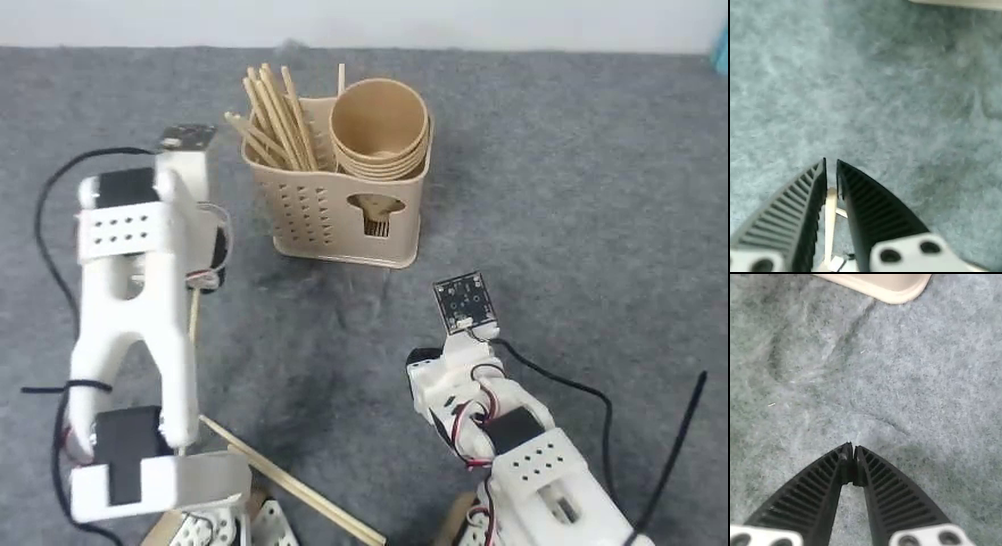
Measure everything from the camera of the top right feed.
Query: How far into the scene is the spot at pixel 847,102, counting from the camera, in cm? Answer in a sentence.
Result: Relative to the camera, the spot at pixel 847,102 sits at a depth of 17.8 centimeters.
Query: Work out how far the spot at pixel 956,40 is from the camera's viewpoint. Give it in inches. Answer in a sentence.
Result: The estimated depth of the spot at pixel 956,40 from the camera is 6.2 inches.
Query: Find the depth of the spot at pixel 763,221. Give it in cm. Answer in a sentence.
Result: Seen from the camera, the spot at pixel 763,221 lies at a depth of 8.5 centimeters.
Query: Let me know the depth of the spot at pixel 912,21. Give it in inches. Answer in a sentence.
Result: From the lens, the spot at pixel 912,21 is about 5.9 inches away.
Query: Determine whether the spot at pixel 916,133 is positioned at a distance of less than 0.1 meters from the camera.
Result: No
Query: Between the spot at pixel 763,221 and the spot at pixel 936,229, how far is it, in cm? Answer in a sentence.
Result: The straight-line distance between the spot at pixel 936,229 and the spot at pixel 763,221 is 21.3 centimeters.
